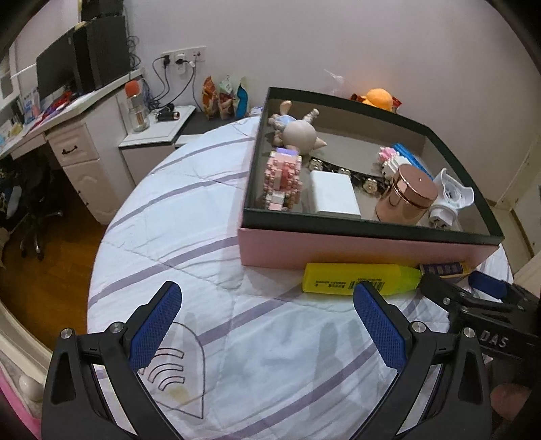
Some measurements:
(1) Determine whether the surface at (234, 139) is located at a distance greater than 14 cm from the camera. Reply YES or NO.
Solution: YES
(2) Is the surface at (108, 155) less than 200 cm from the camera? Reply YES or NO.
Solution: YES
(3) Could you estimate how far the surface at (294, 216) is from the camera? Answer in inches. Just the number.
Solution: 4.4
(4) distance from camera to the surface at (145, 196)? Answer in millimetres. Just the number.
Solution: 187
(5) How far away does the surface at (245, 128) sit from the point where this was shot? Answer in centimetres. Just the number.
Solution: 27.6
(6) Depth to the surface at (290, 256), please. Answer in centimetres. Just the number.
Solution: 13.6
